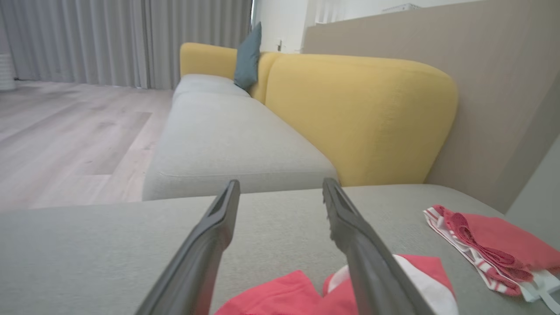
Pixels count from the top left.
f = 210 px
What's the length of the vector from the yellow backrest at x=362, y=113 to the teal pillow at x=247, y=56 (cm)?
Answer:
136.8 centimeters
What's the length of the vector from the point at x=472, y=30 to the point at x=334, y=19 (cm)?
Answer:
122.2 centimeters
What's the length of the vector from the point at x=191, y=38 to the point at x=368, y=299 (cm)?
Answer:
373.7 centimeters
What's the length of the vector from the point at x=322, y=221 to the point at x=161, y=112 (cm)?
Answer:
219.5 centimeters
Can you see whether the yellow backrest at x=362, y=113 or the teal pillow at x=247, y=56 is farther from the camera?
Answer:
The teal pillow
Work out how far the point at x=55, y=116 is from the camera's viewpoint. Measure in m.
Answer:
1.609 meters
